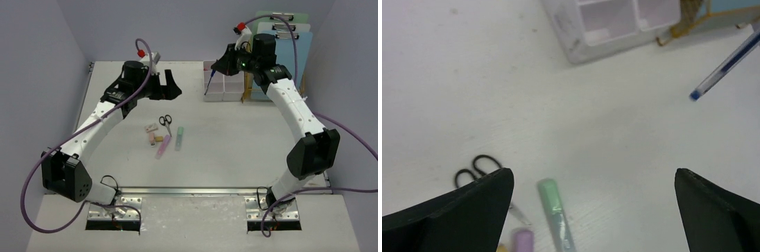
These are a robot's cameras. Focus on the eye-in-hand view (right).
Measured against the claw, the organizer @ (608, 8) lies right.
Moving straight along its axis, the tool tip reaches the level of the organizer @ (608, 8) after 32.1cm.
